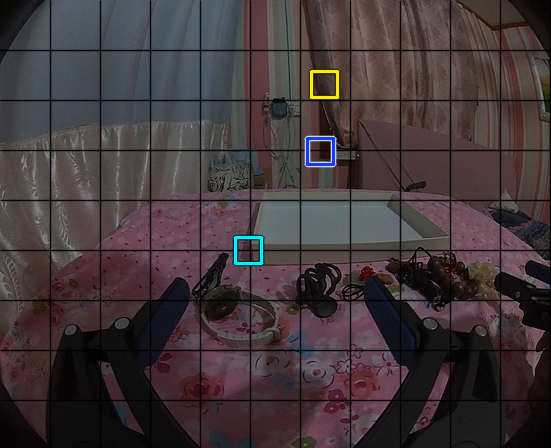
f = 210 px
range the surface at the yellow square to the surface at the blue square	41.4 centimetres
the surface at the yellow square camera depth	101.0 centimetres
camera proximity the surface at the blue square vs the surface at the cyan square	the surface at the cyan square
